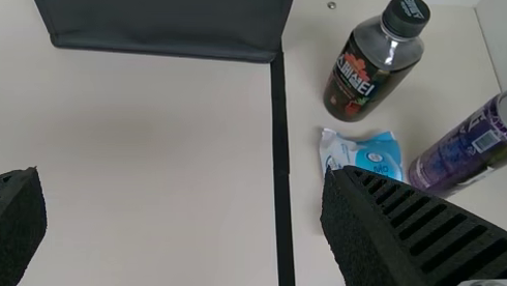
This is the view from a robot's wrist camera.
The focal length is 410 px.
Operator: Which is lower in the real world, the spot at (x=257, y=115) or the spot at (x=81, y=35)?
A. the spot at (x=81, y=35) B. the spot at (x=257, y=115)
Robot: B. the spot at (x=257, y=115)
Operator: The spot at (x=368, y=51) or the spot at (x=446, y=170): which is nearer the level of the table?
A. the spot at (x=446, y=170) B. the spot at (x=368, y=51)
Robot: A. the spot at (x=446, y=170)
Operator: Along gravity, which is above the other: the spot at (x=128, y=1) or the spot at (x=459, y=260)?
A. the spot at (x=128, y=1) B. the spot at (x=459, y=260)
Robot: B. the spot at (x=459, y=260)
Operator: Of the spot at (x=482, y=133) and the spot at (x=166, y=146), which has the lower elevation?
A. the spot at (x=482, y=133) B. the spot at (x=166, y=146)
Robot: B. the spot at (x=166, y=146)
